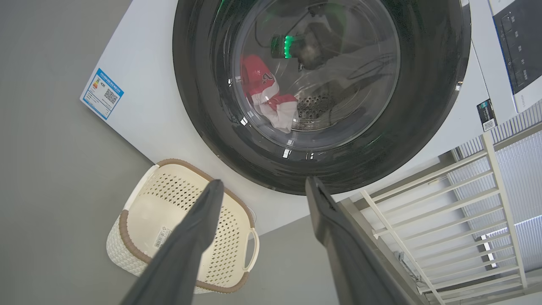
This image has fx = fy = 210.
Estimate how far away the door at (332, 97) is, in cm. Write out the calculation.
True size ~ 44.3 cm
Edge pixels: (181, 97), (456, 97)
Size in the image = 456 - 181 = 275 px
Depth = focal length * true size / size in the image = 210 * 44.3 / 275 = 33.8 cm
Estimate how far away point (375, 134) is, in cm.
36.8
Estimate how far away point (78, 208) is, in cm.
37.5
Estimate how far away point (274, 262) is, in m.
0.692
